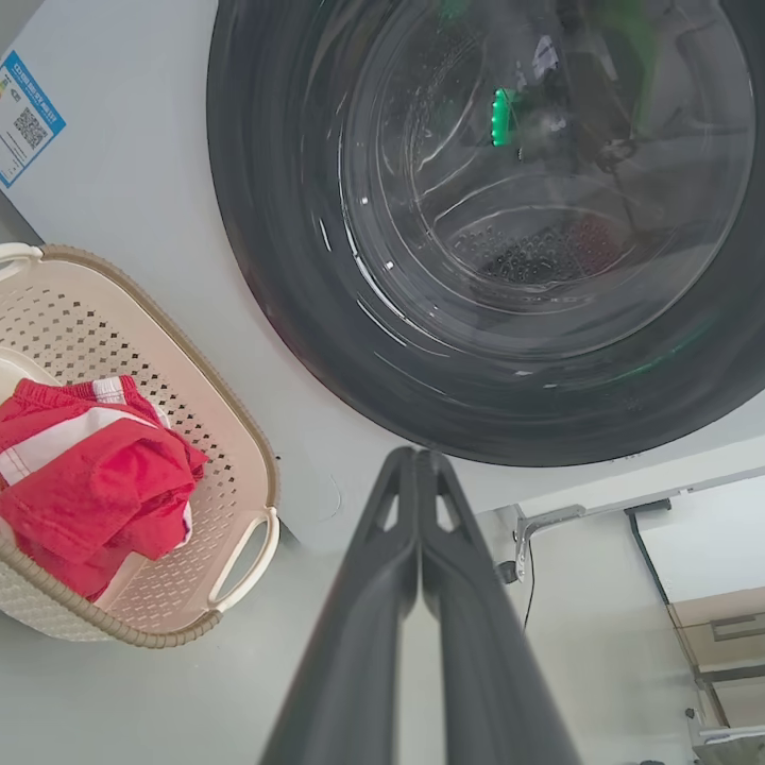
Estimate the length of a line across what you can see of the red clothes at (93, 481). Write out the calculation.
Physical span: about 17.1 cm
Edges: (18, 383), (153, 560)
Span in the image = sqrt((153 - 18)^2 + (560 - 383)^2) = 223 px
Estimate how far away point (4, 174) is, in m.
0.448
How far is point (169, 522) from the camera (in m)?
0.408
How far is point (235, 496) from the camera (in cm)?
50.0
